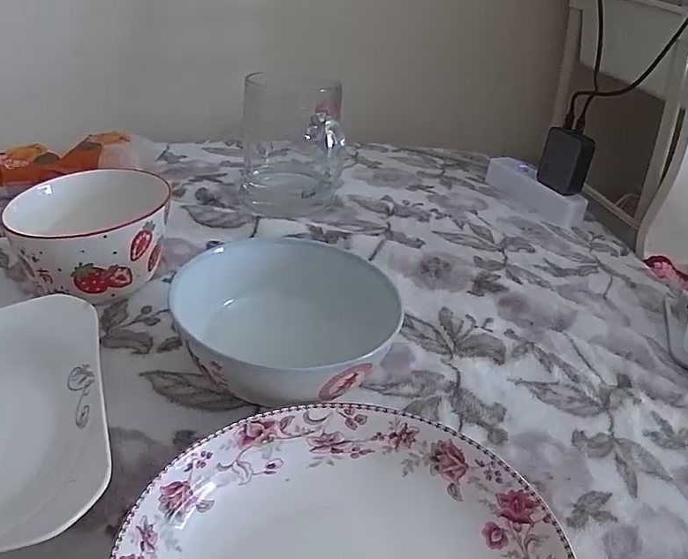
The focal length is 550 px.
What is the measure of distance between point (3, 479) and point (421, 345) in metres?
0.241

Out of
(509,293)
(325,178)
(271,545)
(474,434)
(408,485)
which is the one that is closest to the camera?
(271,545)

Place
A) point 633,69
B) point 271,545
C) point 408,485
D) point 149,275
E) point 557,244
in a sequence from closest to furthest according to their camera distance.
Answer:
point 271,545 < point 408,485 < point 149,275 < point 557,244 < point 633,69

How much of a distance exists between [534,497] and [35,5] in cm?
66.9

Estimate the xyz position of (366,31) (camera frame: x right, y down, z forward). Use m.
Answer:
(0.039, -0.316, 0.638)

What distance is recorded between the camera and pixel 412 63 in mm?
671

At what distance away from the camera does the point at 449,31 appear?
0.659m

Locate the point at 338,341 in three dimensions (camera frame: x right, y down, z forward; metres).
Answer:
(-0.003, 0.032, 0.282)

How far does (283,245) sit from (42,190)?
18.5cm

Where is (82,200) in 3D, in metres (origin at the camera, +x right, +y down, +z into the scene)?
(-0.186, -0.065, 0.364)

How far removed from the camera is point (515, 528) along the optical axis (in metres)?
0.205

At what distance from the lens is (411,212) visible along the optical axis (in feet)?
1.592

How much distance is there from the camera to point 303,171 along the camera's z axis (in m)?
0.444

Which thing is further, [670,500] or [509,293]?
[509,293]

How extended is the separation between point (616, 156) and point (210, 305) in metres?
0.725

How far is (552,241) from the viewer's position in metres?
0.504

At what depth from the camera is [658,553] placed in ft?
0.713

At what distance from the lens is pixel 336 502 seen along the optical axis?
21.9cm

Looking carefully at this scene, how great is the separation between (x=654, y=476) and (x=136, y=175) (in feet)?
1.270

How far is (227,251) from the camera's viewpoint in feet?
0.967

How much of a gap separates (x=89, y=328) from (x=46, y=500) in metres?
0.105

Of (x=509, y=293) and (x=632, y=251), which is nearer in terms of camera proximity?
(x=509, y=293)

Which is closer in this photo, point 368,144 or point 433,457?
point 433,457
